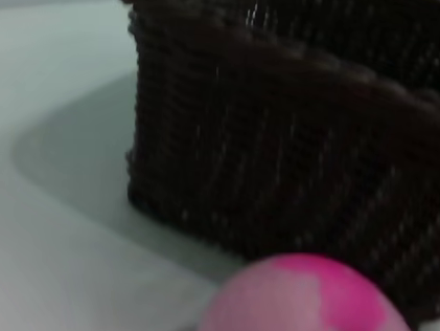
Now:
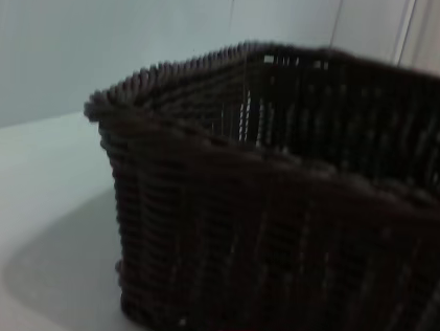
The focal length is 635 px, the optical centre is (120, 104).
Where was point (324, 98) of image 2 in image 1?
[330, 12]
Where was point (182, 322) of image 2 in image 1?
[184, 213]
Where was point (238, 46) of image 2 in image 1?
out of view
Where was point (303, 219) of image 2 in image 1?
[334, 123]
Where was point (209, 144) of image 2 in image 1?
[250, 39]
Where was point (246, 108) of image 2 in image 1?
[252, 14]
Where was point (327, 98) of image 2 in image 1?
[333, 13]
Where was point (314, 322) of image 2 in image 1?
[321, 221]
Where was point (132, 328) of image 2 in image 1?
[135, 213]
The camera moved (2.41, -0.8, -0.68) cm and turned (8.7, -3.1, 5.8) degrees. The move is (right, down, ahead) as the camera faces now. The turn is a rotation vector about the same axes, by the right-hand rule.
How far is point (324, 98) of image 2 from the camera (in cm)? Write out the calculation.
Match in image 1: (330, 12)
Lens distortion: small
Corrected for the turn = (330, 12) rotated by (-8.7, 3.1, -5.8) degrees = (360, 86)
Shift in x = 360 - 324 = 36 px
Pixels from centre = 360 - 120 = 240 px
Depth = (focal length × move right - pixels from centre × move ahead) / shift = (635 × 2.41 - 240 × (-0.68)) / 36 = (1530.35 - (-163.2)) / 36 = 1693.55 / 36 = 47.0 cm
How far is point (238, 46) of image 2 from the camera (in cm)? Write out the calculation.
Match in image 1: out of view, so can't triangulate
Depth ≈ 44.4 cm
